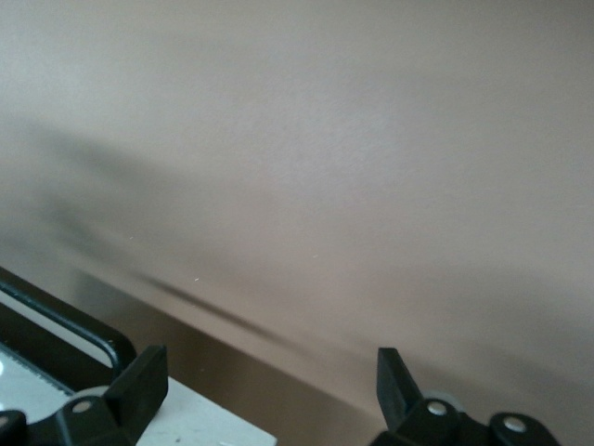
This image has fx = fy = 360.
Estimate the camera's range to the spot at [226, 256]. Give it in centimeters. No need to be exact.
The spot at [226, 256] sits about 34cm away.
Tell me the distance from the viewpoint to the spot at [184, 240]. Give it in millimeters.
359mm.
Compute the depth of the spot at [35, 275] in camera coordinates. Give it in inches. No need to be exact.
Roughly 17in from the viewpoint.
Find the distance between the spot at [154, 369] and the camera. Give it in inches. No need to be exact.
5in, roughly.
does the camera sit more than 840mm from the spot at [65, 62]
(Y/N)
N
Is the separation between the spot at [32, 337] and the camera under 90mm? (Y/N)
N
